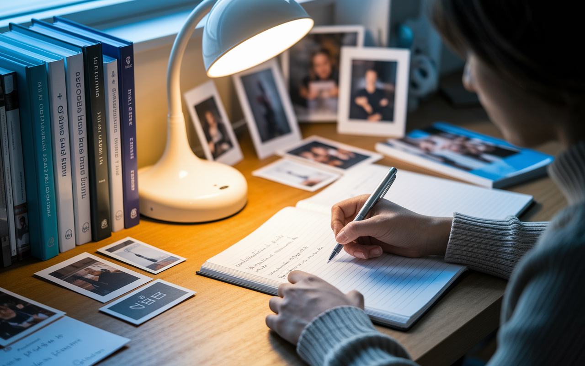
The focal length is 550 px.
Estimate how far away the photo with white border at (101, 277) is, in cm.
89.0
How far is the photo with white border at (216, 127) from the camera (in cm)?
132.6
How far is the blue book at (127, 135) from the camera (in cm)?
101.8
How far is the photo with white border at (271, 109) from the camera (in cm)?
145.3
